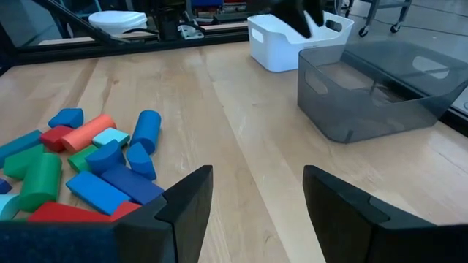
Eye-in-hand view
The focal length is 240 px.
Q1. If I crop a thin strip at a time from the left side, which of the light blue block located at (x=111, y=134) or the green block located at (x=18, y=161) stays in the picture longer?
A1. the light blue block

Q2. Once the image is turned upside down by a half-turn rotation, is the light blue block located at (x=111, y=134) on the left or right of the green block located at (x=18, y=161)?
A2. left

